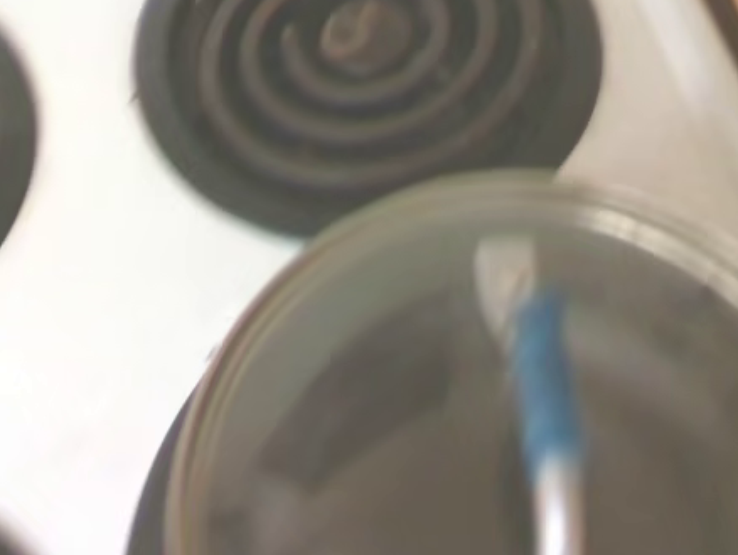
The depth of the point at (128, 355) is 36.2 centimetres.
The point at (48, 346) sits 36.3 centimetres from the camera.
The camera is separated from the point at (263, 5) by 41.5 centimetres.
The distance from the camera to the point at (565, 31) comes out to 40.4 centimetres.
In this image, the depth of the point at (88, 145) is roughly 39.5 centimetres.
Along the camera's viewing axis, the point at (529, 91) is 39.1 centimetres out.
